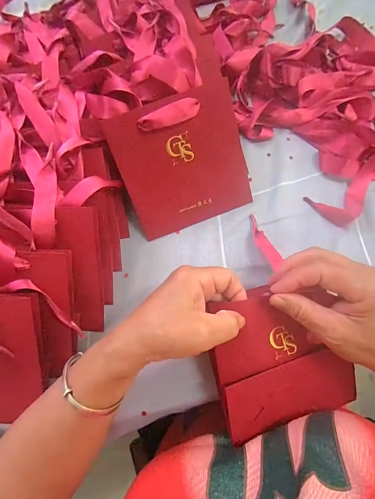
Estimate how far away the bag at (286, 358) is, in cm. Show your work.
Edges: (253, 288), (295, 419)
Real size: about 13.3 cm
Size in pixels = sqrt((295 - 253)^2 + (419 - 288)^2) = 138 px
Focal length: about 260 px
Distance from the camera = focal length * real size / size in pixels = 260 * 13.3 / 138 = 25.1 cm
